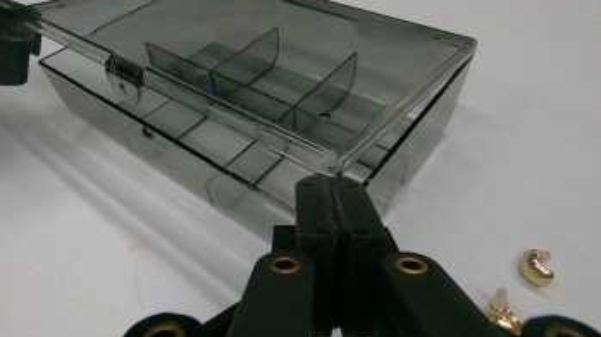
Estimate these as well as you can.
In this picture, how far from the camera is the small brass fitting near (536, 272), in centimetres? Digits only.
14.4
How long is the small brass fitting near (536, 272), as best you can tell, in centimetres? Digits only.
1.4
